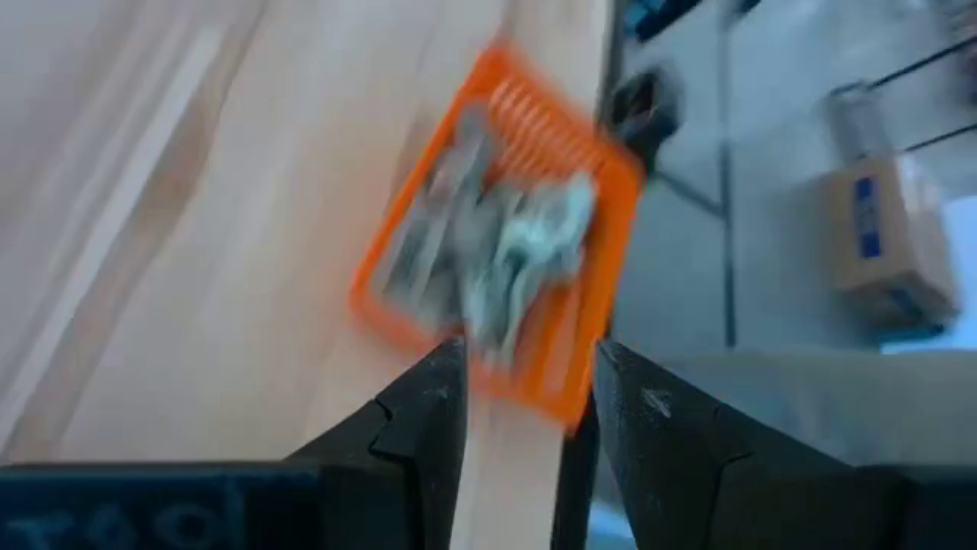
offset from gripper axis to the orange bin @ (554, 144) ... Right 24 mm, up 32 mm.
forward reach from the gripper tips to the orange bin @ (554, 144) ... 188 mm.
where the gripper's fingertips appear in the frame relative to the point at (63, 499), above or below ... Above.
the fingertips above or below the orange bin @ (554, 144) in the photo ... Below.
